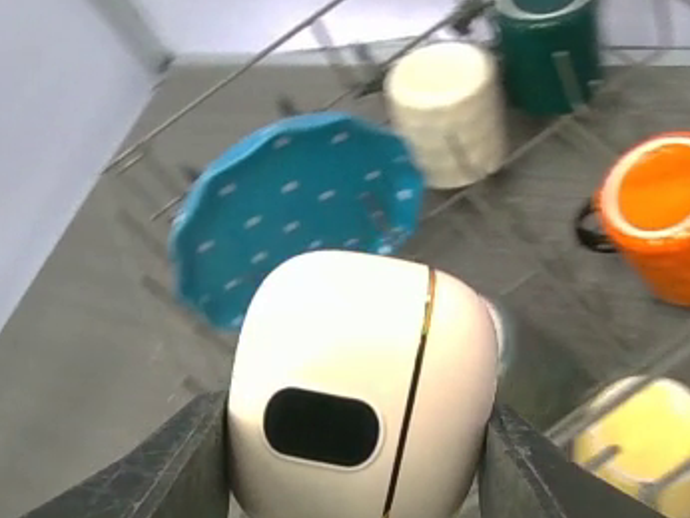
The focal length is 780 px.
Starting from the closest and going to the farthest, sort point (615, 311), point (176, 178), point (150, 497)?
point (150, 497)
point (615, 311)
point (176, 178)

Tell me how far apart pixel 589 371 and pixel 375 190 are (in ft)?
0.66

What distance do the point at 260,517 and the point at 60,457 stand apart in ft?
2.21

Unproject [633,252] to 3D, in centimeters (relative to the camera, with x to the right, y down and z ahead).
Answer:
(17.5, -0.4, 47.0)

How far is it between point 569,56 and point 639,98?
0.285 ft

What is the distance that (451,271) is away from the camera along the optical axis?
0.63m

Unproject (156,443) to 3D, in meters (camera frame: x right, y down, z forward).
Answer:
(-0.027, 0.026, 0.111)

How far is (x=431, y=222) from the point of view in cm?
66.6

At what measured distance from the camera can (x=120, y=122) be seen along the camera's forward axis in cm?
107.3

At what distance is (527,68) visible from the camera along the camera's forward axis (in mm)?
620

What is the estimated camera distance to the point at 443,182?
0.64 meters

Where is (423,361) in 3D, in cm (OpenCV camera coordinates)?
(1.3, 1.6, 12.3)

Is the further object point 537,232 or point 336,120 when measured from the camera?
point 537,232

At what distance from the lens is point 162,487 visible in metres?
0.09

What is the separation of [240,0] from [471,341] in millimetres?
887

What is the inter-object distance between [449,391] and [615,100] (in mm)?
598

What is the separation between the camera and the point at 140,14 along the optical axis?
41.41 inches

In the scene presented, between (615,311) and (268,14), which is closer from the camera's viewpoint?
(615,311)

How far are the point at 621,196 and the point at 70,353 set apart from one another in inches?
22.85

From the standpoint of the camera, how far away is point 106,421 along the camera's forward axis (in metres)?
0.74

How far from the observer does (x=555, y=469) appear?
99mm

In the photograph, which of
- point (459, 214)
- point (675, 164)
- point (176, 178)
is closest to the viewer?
point (675, 164)

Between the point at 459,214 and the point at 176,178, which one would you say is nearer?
the point at 459,214
